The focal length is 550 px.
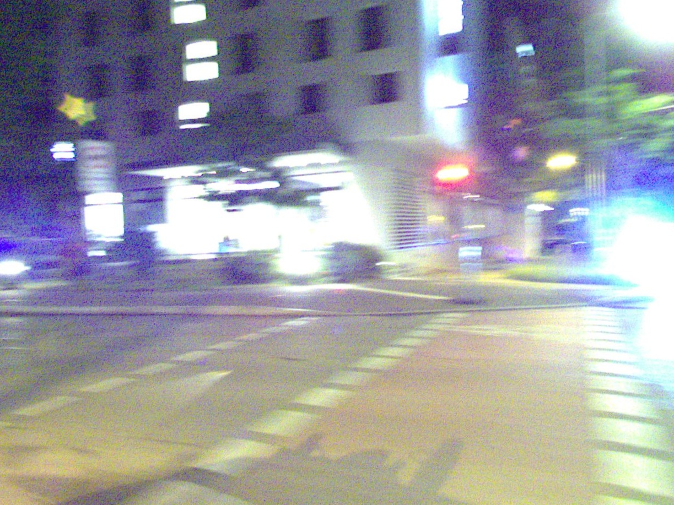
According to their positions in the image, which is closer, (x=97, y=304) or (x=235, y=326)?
(x=235, y=326)

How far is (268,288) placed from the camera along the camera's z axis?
1379 centimetres

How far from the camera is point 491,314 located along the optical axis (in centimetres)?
1010

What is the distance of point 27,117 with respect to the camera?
1816cm

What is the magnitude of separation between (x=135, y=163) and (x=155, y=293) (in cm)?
1704

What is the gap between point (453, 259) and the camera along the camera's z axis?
34.5 metres

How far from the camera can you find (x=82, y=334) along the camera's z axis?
29.8 ft

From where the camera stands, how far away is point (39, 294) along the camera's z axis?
14381 mm

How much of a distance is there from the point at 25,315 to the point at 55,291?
9.89 feet

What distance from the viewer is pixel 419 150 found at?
26.1 meters

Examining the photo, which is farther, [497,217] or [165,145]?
[497,217]

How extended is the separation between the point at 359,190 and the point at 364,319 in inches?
544

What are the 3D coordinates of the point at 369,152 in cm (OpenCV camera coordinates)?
(139, -410, 2316)

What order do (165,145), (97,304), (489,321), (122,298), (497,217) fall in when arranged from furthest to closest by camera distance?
(497,217) → (165,145) → (122,298) → (97,304) → (489,321)

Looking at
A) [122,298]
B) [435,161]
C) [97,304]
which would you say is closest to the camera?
[97,304]

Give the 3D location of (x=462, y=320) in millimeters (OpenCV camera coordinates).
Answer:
(2179, 1153, 9517)

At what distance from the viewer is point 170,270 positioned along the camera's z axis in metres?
20.3

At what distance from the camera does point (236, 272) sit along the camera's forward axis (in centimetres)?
1431

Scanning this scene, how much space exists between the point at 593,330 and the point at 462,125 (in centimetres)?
2293

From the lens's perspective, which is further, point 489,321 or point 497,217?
point 497,217

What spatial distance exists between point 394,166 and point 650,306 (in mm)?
14693

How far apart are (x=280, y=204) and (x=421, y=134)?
7.38 metres

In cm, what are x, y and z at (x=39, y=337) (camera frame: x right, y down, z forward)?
(-473, 131, 893)
